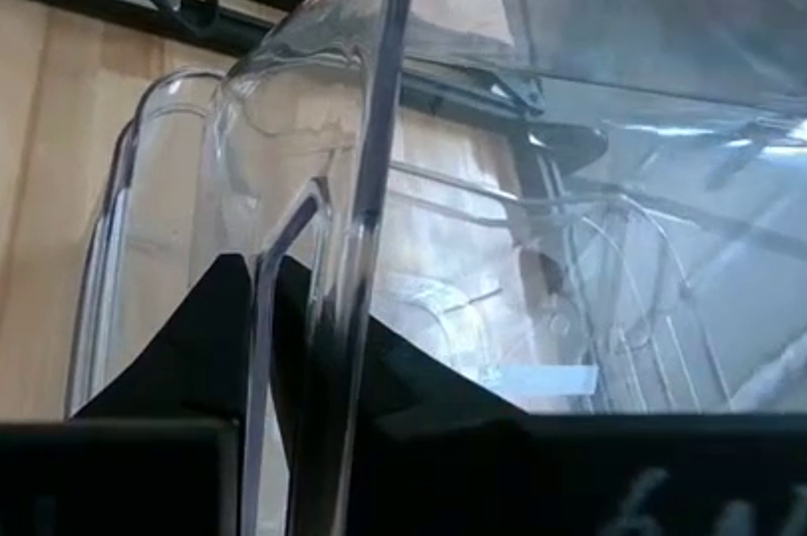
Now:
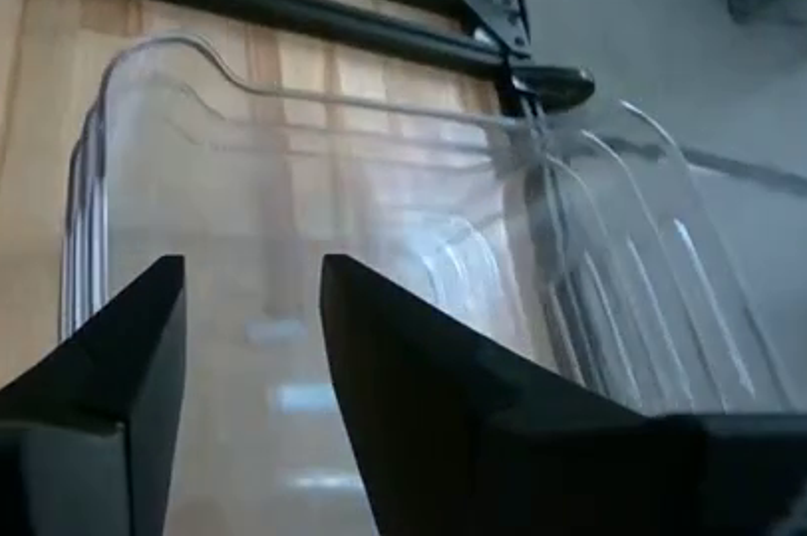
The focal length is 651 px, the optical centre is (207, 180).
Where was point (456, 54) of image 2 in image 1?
[472, 107]
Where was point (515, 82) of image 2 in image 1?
[531, 137]
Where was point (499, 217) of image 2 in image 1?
[514, 274]
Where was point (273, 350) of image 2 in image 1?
hidden
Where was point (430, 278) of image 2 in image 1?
[439, 337]
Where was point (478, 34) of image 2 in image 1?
[494, 89]
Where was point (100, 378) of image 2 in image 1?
on the gripper
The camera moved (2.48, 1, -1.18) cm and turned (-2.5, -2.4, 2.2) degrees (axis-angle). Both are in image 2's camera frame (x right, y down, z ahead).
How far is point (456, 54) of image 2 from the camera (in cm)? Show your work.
Same point in image 1: (472, 107)
Lens distortion: small
With the camera's turn undone = (472, 107) rotated by (2.5, 2.4, -2.2) degrees = (502, 66)
Shift in x = 502 - 456 = 46 px
Pixels from centre = 502 - 207 = 295 px
Depth = (focal length * move right - pixels from centre * move ahead) / shift = (651 * 2.48 - 295 * (-1.18)) / 46 = (1614.48 - (-348.1)) / 46 = 1962.58 / 46 = 42.7 cm
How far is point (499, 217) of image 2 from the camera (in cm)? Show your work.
Same point in image 1: (514, 274)
Lens distortion: small
With the camera's turn undone = (514, 274) rotated by (2.5, 2.4, -2.2) degrees = (549, 234)
Shift in x = 549 - 499 = 50 px
Pixels from centre = 549 - 207 = 342 px
Depth = (focal length * move right - pixels from centre * move ahead) / shift = (651 * 2.48 - 342 * (-1.18)) / 50 = (1614.48 - (-403.56)) / 50 = 2018.04 / 50 = 40.4 cm
